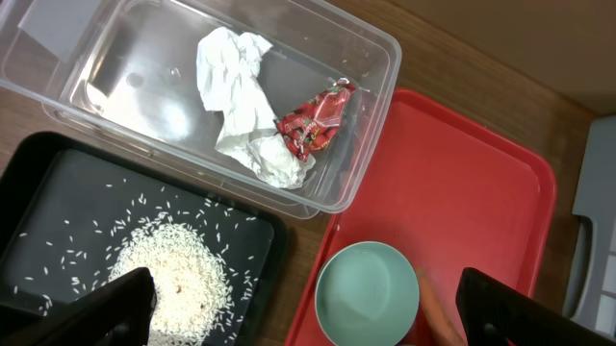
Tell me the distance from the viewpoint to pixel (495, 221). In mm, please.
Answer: 430 mm.
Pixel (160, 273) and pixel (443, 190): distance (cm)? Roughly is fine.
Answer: 36 cm.
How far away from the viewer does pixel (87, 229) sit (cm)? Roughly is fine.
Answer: 32 cm.
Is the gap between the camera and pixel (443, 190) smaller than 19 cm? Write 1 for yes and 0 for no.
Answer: 0
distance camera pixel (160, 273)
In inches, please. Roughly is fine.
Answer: 13 in.
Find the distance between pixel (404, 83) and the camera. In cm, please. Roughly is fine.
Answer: 42 cm.
